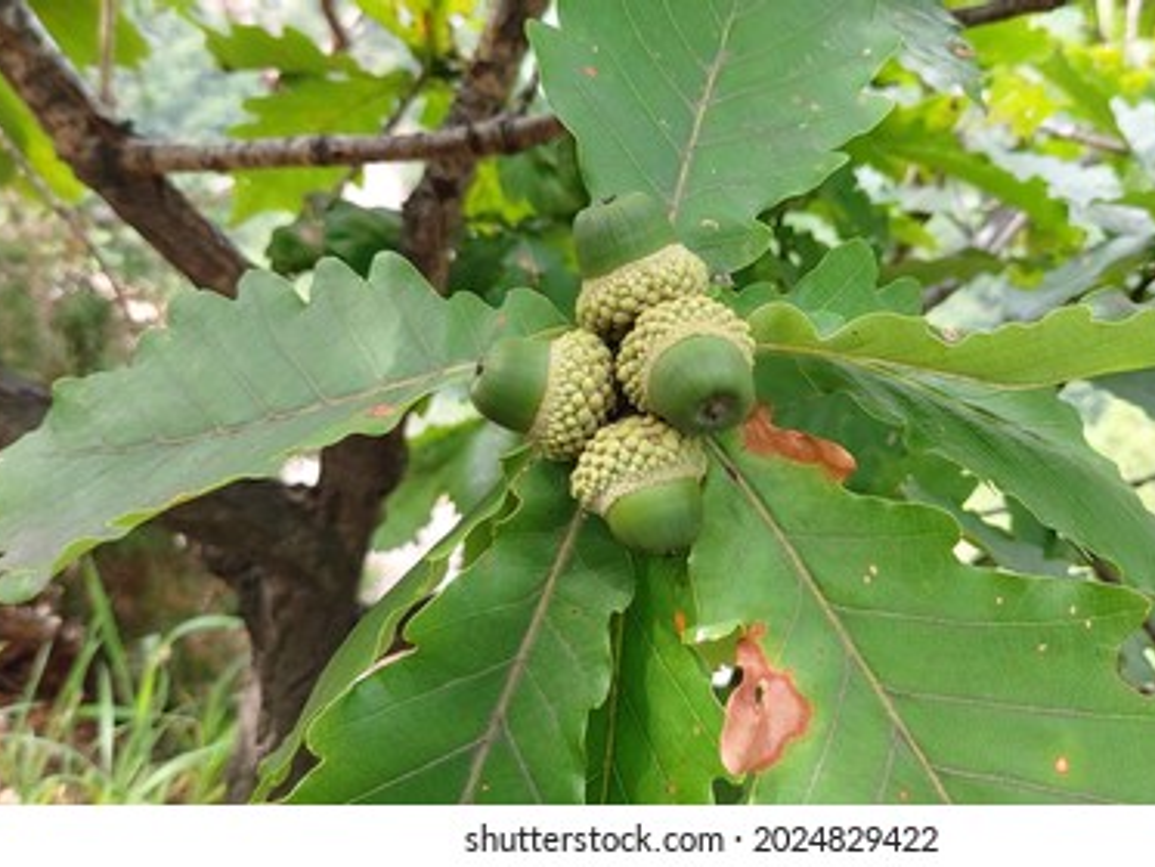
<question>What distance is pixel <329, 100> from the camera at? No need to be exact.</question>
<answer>approximately 58 centimeters</answer>
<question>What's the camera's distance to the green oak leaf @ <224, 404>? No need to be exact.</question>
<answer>approximately 33 centimeters</answer>
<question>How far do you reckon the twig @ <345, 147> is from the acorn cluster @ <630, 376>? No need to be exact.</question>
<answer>approximately 18 centimeters</answer>
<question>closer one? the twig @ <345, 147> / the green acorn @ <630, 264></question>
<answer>the green acorn</answer>
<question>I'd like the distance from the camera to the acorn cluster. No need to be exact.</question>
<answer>approximately 33 centimeters</answer>
